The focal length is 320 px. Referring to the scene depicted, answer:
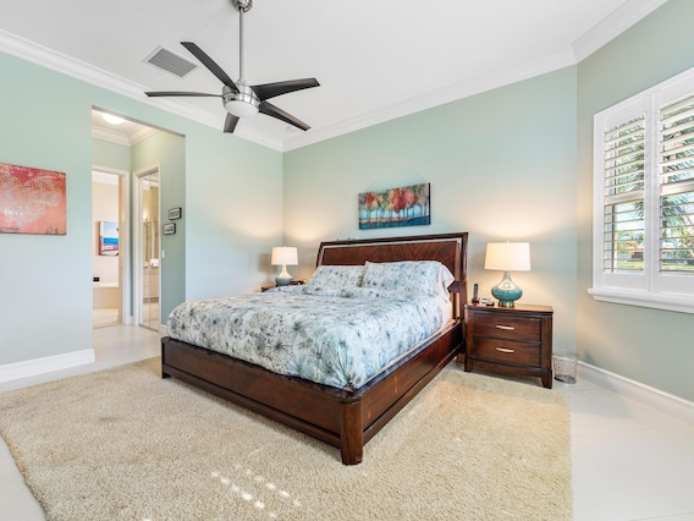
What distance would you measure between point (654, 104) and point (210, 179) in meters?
4.51

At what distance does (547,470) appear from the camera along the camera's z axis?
163 cm

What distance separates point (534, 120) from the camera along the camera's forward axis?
10.4 feet

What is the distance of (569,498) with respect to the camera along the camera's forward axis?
144 cm

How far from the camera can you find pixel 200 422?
6.70 feet

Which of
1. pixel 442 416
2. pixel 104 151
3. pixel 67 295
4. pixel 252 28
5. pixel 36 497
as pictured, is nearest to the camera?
pixel 36 497

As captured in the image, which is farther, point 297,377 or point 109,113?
point 109,113

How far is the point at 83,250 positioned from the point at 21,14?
78.0 inches

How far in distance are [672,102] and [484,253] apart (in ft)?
5.75

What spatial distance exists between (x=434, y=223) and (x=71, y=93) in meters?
4.03

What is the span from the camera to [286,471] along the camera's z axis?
62.7 inches

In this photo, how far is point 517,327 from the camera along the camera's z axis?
279 centimetres

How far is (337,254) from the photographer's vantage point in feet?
14.5

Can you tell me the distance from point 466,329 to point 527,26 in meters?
2.62

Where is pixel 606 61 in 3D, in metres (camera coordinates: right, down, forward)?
(2.17, -1.66, 2.72)

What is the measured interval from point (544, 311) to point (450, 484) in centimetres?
178

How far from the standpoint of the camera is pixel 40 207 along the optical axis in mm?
2884

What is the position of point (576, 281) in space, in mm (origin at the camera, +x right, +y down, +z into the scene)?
(2092, 196, 2970)

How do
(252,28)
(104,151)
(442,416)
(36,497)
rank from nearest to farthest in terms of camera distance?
(36,497) < (442,416) < (252,28) < (104,151)

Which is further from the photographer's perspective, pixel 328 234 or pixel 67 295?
pixel 328 234

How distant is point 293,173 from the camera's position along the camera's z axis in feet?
16.9

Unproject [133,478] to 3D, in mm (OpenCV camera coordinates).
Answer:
(-1033, 1056, 1511)

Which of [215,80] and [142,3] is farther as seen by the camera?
[215,80]
